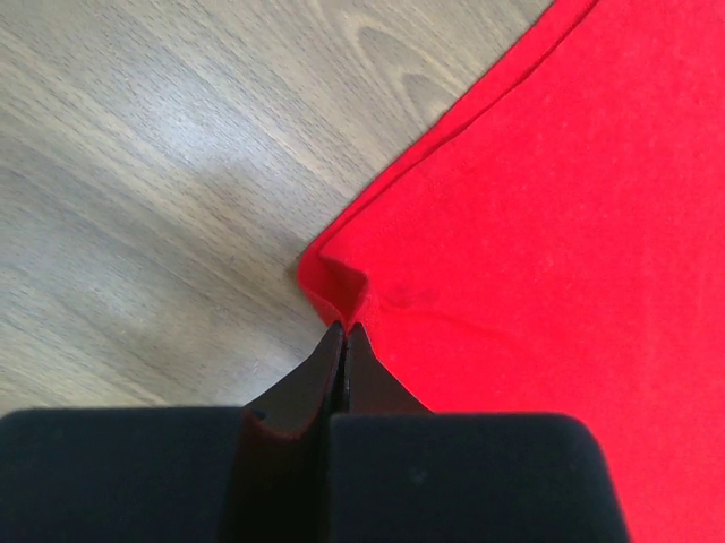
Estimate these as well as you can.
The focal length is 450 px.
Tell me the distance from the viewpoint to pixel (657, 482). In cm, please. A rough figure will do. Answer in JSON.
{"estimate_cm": 29}

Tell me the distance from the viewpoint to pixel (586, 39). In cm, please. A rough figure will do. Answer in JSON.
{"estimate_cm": 21}

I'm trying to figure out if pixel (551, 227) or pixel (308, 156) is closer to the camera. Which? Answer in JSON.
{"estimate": "pixel (308, 156)"}

